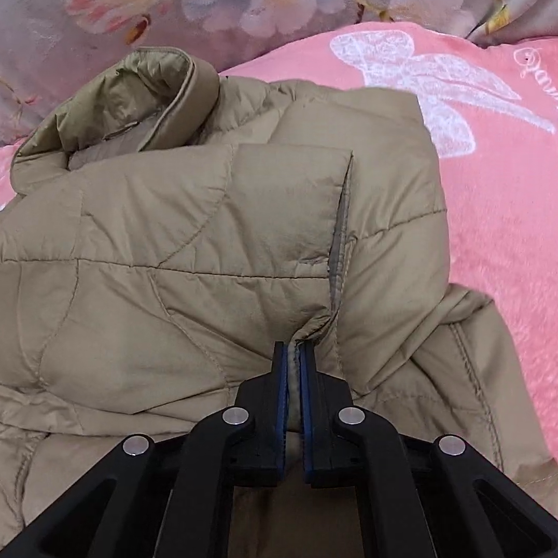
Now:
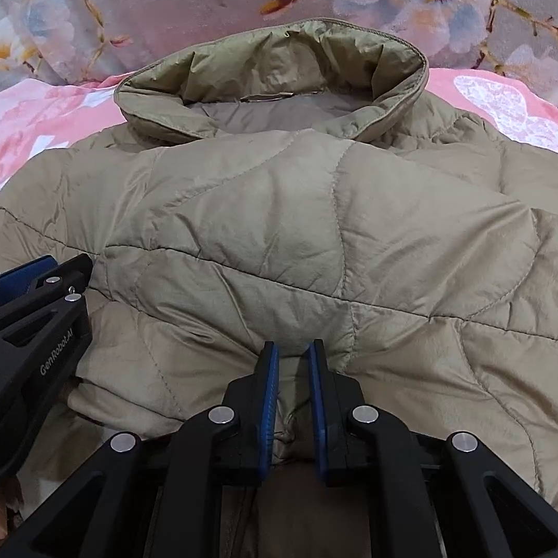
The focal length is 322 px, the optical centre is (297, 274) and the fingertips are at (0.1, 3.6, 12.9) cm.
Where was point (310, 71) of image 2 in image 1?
[143, 97]
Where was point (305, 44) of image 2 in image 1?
[132, 76]
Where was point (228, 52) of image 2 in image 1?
[79, 105]
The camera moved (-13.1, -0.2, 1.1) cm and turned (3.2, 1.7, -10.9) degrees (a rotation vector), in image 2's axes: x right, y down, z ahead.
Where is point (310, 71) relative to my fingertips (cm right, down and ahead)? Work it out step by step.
Same point in image 1: (143, 97)
Lens distortion: too large to triangulate
Estimated depth: about 23.9 cm
Right of the camera: about 1.2 cm
Down from the camera: about -17.6 cm
From the fingertips = (right, down, depth) - fingertips = (1.2, -17.6, 23.9) - (0.1, 3.6, 12.9) = (1.1, -21.2, 11.0) cm
Between the fingers? no
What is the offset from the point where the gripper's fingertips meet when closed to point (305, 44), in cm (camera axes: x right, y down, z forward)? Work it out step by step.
Same point in image 1: (132, 76)
Lens distortion: too large to triangulate
Estimated depth: about 22.4 cm
Right of the camera: about 0.7 cm
Down from the camera: about -19.7 cm
From the fingertips = (right, down, depth) - fingertips = (0.7, -19.7, 22.4) - (0.1, 3.6, 12.9) = (0.6, -23.3, 9.5) cm
Between the fingers? no
